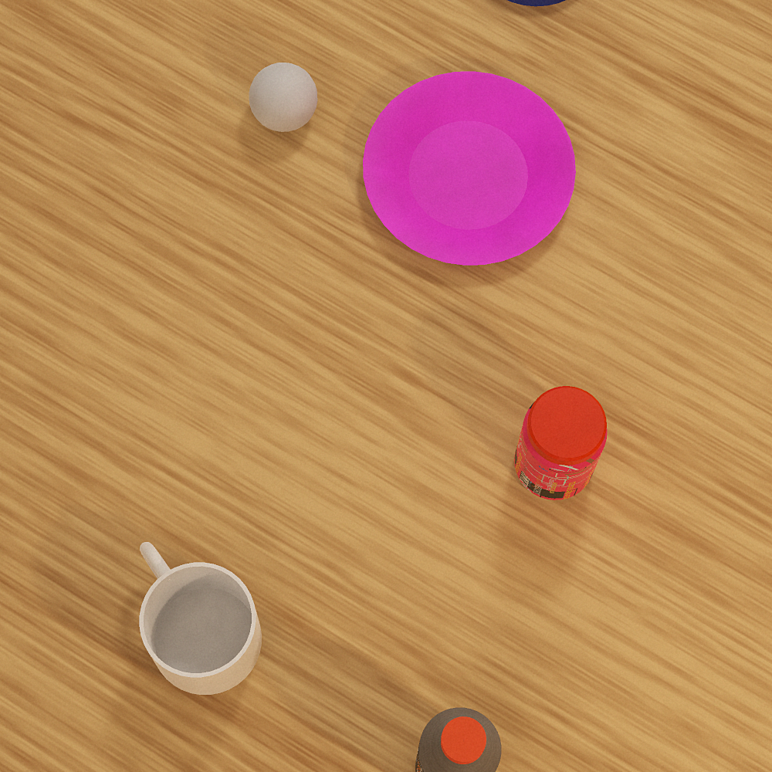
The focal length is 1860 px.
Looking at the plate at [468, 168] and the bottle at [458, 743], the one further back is the plate.
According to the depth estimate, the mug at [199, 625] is 1.4 m from the camera.
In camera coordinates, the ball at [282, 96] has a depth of 1.5 m.
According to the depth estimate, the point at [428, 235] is 1.5 m from the camera.
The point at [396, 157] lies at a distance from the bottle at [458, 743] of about 0.5 m.
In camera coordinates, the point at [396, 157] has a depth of 1.5 m.
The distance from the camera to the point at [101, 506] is 1.4 m.
